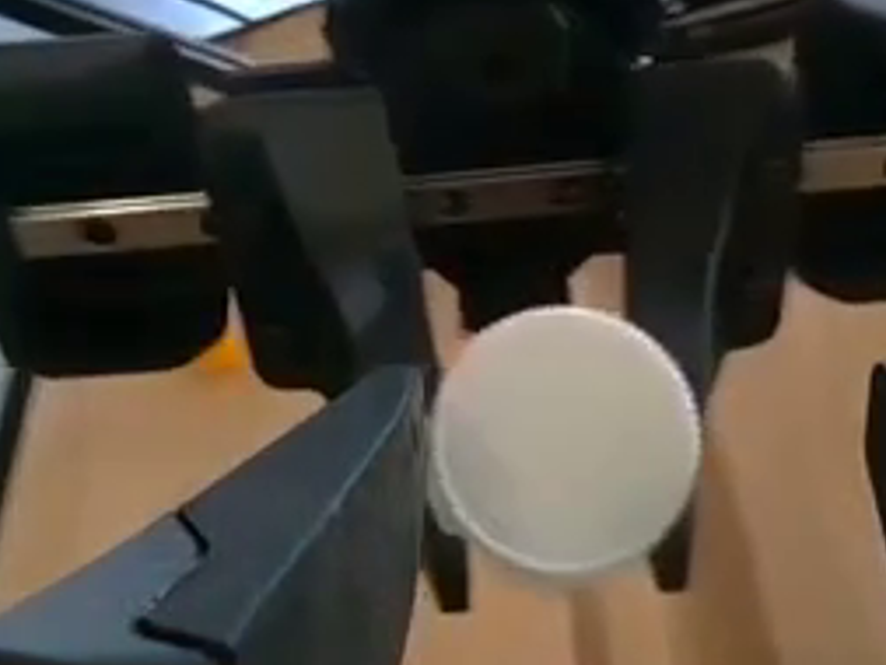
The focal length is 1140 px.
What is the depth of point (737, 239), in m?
0.17
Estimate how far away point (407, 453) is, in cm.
9.2
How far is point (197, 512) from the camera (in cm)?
7.3
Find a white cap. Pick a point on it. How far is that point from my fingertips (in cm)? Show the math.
Where the fingertips would meet: at (669, 409), depth ≈ 10.9 cm
White cap: at (562, 463), depth ≈ 11.3 cm
Forward = object depth − fingertip depth = 11.3 − 10.9 = 0.4 cm
Right of the fingertips ≈ -1.0 cm
Down from the fingertips ≈ 0.6 cm
Distance = √(forward² + right² + down²) = √(0.4² + (-1.0)² + 0.6²) = 1.2 cm
